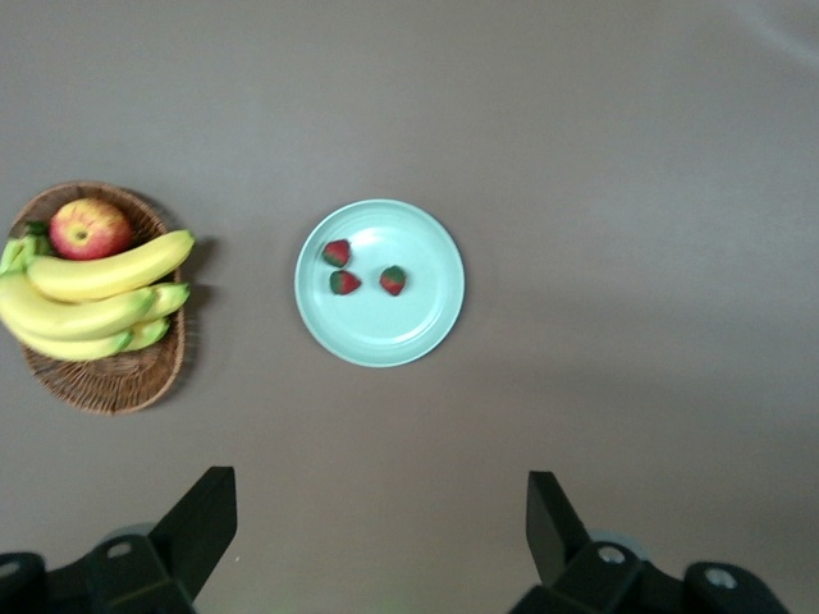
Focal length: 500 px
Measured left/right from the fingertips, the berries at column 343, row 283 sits 73 millimetres to the left.
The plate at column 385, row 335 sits 610 millimetres from the camera.
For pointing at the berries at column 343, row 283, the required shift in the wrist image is up.
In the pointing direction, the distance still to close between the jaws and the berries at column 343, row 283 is 427 millimetres.
